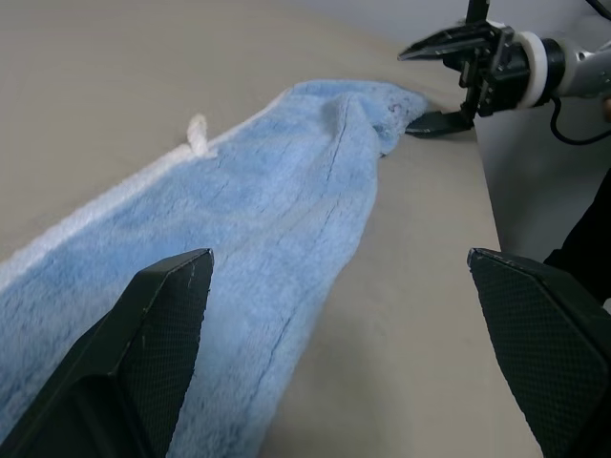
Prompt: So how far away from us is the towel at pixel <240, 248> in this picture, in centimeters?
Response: ~16.6cm

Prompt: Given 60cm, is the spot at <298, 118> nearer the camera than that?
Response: yes

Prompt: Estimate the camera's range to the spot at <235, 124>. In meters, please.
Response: ~0.275m

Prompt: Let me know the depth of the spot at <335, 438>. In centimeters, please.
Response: ~12.3cm

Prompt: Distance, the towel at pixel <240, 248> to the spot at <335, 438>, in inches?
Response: ~3.3in

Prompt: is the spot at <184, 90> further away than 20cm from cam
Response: yes

